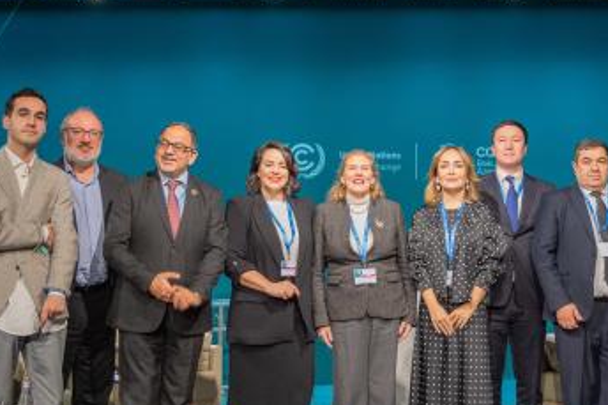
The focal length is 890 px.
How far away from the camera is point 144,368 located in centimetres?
386

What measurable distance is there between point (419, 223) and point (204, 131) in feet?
14.2

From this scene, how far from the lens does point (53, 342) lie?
3732 mm

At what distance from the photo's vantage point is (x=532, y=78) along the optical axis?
795 centimetres

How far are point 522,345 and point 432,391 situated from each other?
69cm

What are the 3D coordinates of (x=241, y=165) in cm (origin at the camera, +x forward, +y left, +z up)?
(808, 56, 34)

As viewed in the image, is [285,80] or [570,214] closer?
[570,214]

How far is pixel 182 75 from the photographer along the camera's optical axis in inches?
322

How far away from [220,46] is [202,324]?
186 inches

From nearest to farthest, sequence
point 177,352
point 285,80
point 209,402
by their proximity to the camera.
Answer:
point 177,352, point 209,402, point 285,80

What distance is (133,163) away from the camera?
8.13 meters

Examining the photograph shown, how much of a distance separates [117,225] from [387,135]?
14.6 feet

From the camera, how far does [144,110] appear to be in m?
8.18

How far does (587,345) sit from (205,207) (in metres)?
1.89

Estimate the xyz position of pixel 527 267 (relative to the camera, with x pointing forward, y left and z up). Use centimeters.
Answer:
(444, -112, -33)

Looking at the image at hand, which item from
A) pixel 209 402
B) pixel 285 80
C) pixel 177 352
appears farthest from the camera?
pixel 285 80

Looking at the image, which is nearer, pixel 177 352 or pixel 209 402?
pixel 177 352

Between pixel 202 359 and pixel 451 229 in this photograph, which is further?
pixel 202 359

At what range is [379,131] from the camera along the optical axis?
802 cm

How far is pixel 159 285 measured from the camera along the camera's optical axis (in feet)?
12.3

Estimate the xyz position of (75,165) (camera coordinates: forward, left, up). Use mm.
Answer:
(4227, 1056, 175)

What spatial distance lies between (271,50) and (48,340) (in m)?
4.90

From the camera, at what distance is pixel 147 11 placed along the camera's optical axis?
8255 mm
